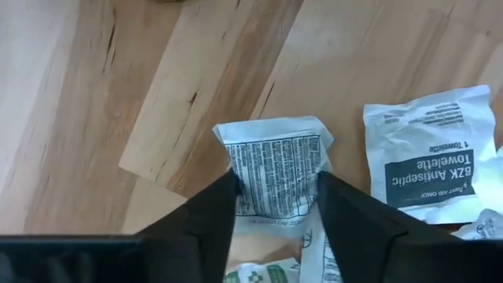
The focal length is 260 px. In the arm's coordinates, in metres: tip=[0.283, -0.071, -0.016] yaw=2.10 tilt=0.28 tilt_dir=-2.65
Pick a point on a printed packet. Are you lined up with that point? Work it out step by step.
Printed packet: at (235, 160)
Spot straight below the gripper: (276, 187)
Error right in the picture ≈ -0.017 m
Error up in the picture ≈ 0.015 m
Picture right, in the arm's axes = (cos(yaw), sin(yaw)) = (cos(2.10), sin(2.10)) = (-0.505, 0.863)
Picture up, in the arm's axes = (-sin(yaw), cos(yaw)) = (-0.863, -0.505)
Move = error right * picture right + error up * picture up = -0.017 * (-0.505, 0.863) + 0.015 * (-0.863, -0.505) = (-0.004, -0.022) m
New position = tip + move = (0.283, -0.071) + (-0.004, -0.022) = (0.279, -0.093) m
Length of the move = sqrt((-0.004)^2 + (-0.022)^2) = 0.022 m
Lined up (within 0.02 m)? 0.022 >= 0.02, so no
